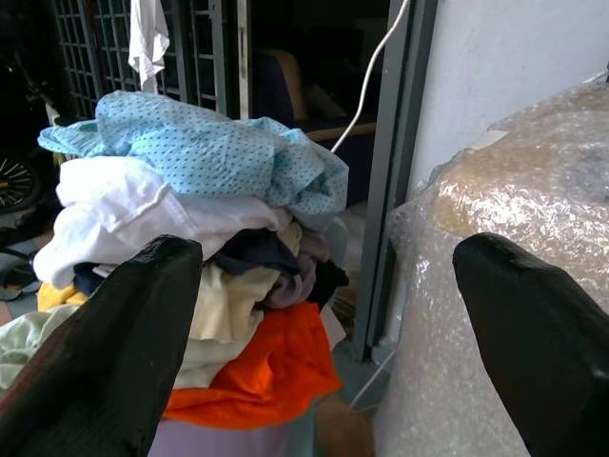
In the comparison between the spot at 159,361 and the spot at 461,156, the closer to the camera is the spot at 159,361.
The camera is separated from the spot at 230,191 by 30.2cm.
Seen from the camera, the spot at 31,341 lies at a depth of 32.9cm.
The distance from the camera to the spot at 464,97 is 80.4cm.
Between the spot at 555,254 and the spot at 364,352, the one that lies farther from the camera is the spot at 364,352.
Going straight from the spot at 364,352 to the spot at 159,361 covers 118.3cm.
